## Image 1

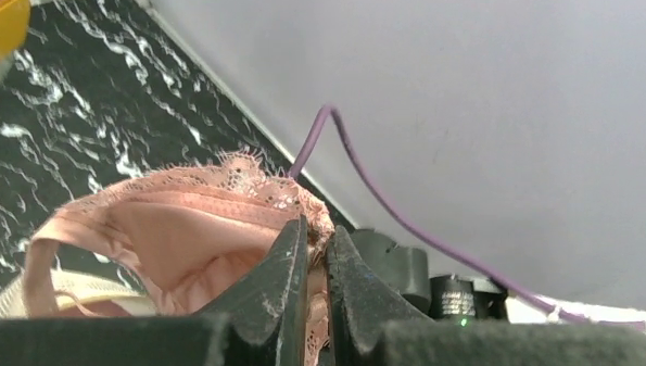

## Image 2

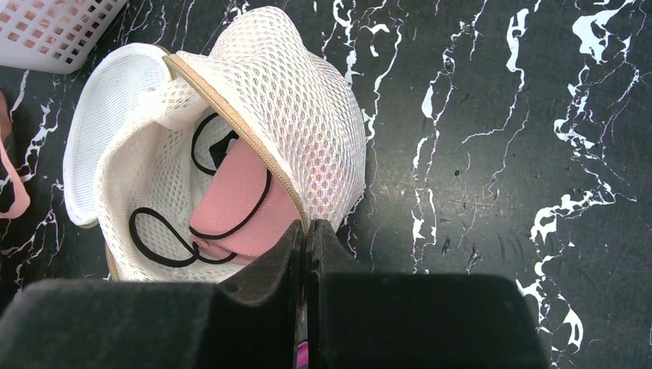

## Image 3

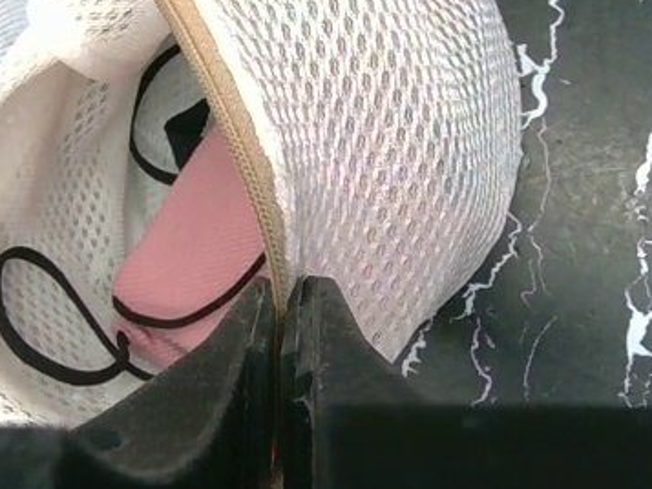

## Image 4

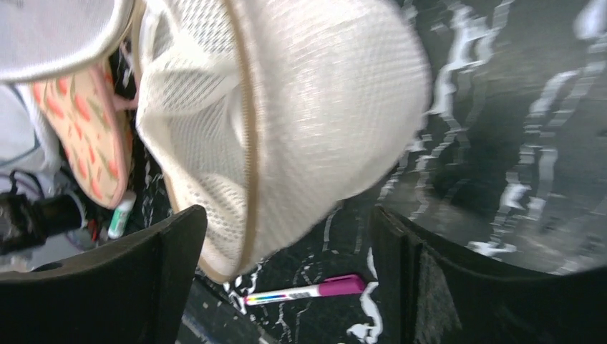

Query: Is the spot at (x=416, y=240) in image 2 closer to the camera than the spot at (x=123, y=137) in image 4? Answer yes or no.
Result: Yes.
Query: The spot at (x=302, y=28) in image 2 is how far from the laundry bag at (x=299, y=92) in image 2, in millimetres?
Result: 168 mm.
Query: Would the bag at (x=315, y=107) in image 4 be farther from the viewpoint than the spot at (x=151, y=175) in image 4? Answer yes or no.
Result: No.
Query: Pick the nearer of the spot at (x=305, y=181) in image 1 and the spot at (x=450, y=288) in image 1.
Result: The spot at (x=450, y=288) in image 1.
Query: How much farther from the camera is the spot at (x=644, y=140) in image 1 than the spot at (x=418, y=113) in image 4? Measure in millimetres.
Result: 374 mm.
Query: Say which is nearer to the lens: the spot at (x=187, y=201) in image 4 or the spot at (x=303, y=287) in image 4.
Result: The spot at (x=187, y=201) in image 4.
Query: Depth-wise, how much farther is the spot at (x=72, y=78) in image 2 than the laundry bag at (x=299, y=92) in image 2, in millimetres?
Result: 177 mm.
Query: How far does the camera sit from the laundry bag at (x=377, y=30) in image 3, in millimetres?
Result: 164 mm.
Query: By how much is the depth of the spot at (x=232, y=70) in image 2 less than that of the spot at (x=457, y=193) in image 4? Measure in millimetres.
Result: 62 mm.
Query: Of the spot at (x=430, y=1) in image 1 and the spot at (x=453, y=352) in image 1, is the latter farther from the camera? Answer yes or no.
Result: No.
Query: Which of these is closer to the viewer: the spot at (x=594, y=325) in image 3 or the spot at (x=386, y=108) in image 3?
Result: The spot at (x=386, y=108) in image 3.
